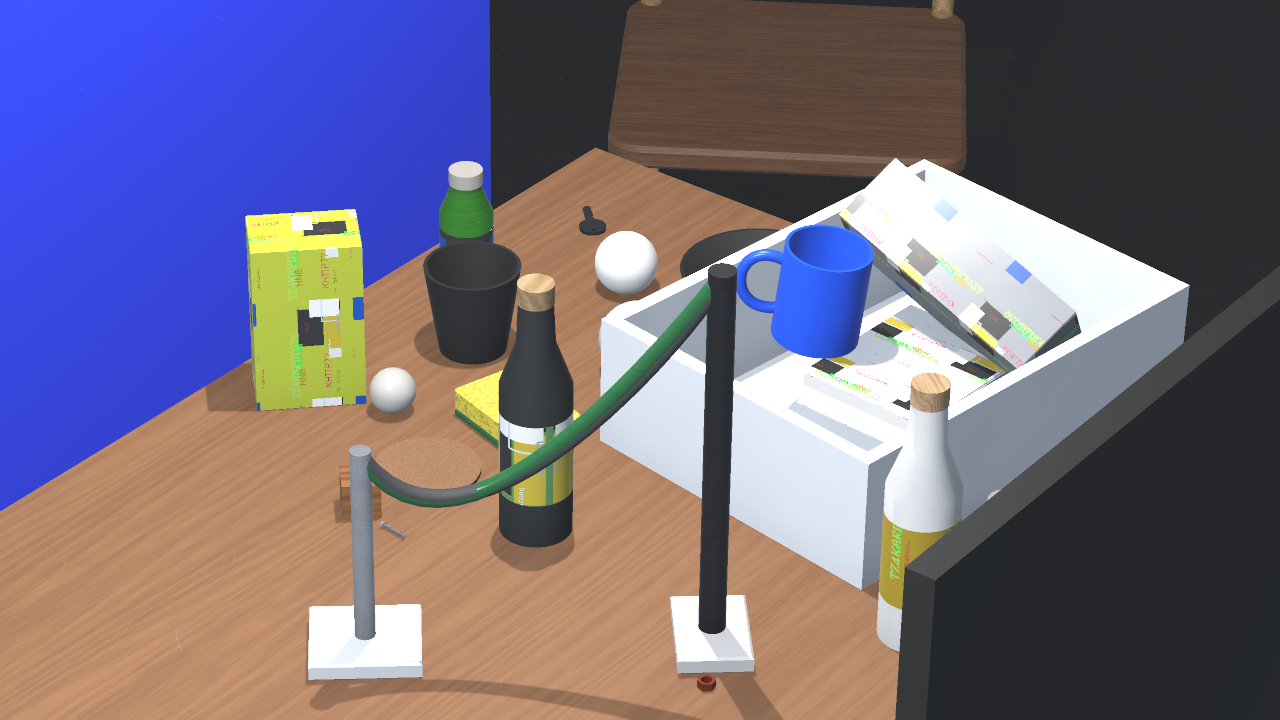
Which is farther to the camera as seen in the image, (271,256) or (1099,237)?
(1099,237)

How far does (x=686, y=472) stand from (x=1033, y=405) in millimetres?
291

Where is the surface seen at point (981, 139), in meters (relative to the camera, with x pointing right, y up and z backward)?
(0.505, 0.326, -5.668)

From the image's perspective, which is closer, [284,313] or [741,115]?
[284,313]

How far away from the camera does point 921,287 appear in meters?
3.217

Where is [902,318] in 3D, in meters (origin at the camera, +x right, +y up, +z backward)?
(0.224, 0.035, -3.273)

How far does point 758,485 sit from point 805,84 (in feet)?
5.845

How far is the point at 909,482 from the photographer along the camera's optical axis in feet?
9.551

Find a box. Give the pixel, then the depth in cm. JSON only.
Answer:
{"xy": [306, 309], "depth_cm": 322.1}

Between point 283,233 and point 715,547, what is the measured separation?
1.693 feet

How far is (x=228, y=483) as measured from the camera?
3173 mm

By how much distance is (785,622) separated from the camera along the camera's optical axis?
3.018m

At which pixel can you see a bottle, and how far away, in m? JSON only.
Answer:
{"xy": [535, 421], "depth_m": 3.036}

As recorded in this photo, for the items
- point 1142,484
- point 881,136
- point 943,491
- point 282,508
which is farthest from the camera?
point 881,136

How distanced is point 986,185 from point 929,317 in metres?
2.293

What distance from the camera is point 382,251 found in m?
3.690

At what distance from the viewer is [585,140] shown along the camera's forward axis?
18.530 ft

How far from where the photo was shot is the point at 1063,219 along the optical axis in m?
5.469

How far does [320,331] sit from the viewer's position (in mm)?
3234
